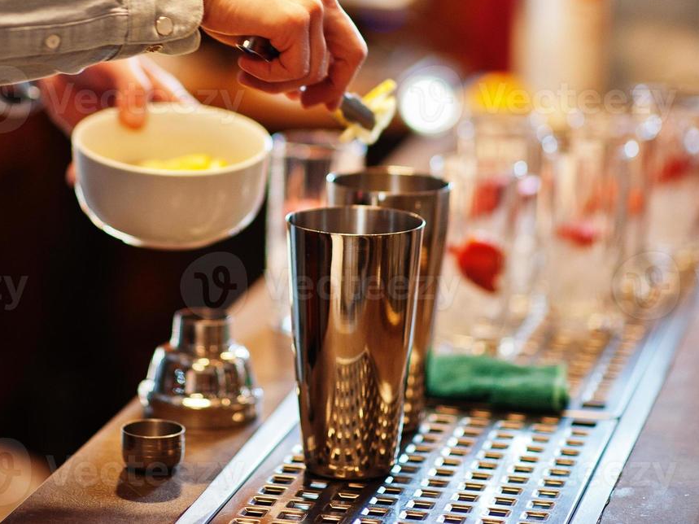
Operator: Estimate the camera's range to the drinking glass at (508, 167). Measure in m. Round it. Number only.
Robot: 1.6
Operator: Depth estimate for the white bowl at (170, 189), please. Measure in m. Round it. Number only.
Robot: 1.3
Operator: Is the white bowl at (170, 189) more than 0.18 m in width? True or false?
Robot: false
